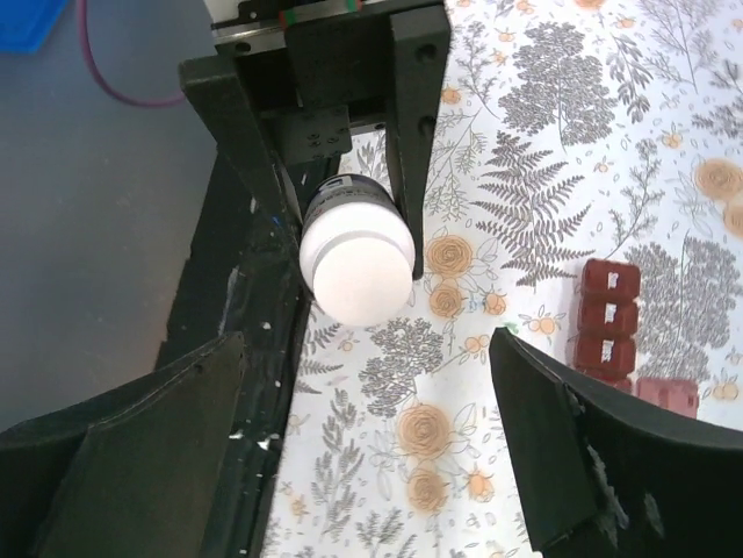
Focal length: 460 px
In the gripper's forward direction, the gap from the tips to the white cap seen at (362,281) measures 3 centimetres.
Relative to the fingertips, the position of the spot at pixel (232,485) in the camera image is lower.
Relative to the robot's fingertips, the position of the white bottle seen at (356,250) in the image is higher.
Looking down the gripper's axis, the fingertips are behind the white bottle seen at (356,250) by 4 centimetres.
